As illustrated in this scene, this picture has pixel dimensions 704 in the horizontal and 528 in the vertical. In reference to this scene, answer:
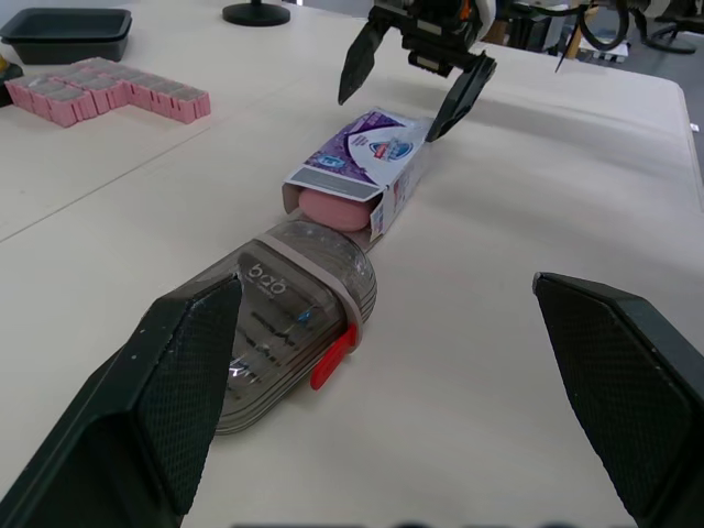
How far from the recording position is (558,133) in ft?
1.432

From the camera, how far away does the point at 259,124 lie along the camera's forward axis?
1.355 ft

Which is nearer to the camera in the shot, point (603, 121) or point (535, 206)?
point (535, 206)

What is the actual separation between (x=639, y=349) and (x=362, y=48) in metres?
0.345

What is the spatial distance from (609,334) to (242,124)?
1.300 ft

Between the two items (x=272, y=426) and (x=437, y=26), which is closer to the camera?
(x=272, y=426)

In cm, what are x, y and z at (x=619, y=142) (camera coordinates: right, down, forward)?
(27.1, -12.2, 43.4)

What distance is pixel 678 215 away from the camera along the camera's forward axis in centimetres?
33.8

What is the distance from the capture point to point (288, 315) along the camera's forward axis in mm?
186

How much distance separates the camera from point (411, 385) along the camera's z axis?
0.208m

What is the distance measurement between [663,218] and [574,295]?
12.58 inches

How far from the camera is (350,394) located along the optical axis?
204 mm

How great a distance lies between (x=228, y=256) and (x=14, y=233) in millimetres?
166

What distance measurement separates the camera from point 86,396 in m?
0.059

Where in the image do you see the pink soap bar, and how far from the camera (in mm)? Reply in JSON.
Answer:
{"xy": [332, 208], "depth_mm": 269}

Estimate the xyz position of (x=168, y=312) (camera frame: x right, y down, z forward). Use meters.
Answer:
(-0.031, 0.008, 0.072)

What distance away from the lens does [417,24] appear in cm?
33.7
